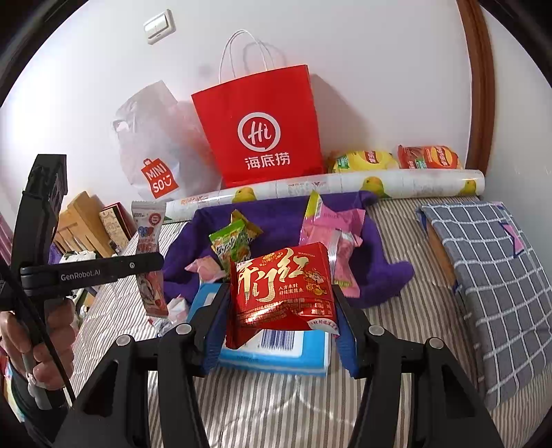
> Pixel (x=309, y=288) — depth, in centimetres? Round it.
10 cm
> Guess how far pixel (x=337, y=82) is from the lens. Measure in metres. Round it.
0.38 m
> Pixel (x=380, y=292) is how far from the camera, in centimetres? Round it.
22 cm
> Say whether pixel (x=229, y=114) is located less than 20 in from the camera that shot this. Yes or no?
yes
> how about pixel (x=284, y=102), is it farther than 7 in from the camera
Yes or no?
yes
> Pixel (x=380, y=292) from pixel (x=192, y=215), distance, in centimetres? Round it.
41 cm
